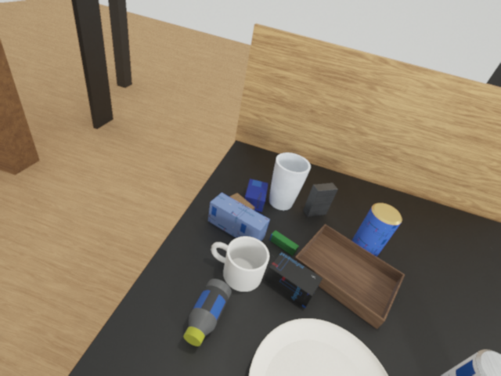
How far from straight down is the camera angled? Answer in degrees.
51°
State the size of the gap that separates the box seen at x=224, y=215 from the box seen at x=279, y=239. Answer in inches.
0.5 inches
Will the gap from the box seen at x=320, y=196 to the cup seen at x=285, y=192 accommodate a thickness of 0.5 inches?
yes
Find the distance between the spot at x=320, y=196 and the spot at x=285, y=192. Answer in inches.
3.4 inches
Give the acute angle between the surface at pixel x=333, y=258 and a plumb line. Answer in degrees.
90°
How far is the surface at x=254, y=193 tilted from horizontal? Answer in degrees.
1°
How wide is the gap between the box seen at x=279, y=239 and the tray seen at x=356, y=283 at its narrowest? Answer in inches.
0.5 inches
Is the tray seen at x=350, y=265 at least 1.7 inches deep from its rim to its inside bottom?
no
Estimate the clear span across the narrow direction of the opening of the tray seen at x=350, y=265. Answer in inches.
5.3 inches
